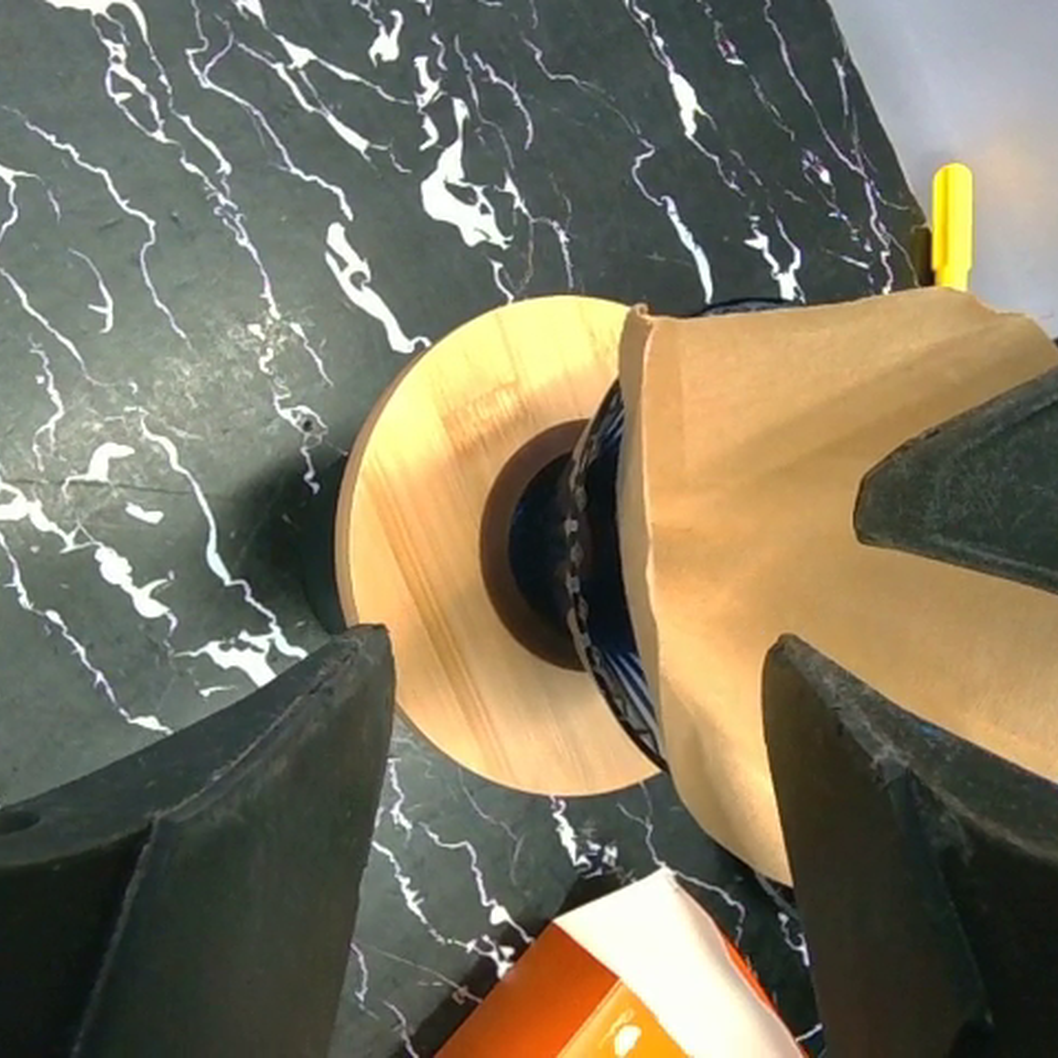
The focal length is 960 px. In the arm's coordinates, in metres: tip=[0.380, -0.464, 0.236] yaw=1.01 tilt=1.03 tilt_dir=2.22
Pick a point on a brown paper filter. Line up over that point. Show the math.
Brown paper filter: pixel (779, 397)
Spot straight below the gripper: (417, 634)
Error right in the picture: about 0.032 m
Error up in the picture: about 0.041 m
Picture right, in the arm's axes = (cos(yaw), sin(yaw)) = (cos(1.01), sin(1.01)) = (0.532, 0.847)
Picture up, in the arm's axes = (-sin(yaw), cos(yaw)) = (-0.847, 0.532)
Move = error right * picture right + error up * picture up = 0.032 * (0.532, 0.847) + 0.041 * (-0.847, 0.532) = (-0.018, 0.049) m
Target = tip + move = (0.380, -0.464) + (-0.018, 0.049) = (0.362, -0.415) m
Distance to move = sqrt((-0.018)^2 + 0.049^2) = 0.052 m
Lined up before the move (within 0.02 m)? 0.052 >= 0.02, so no
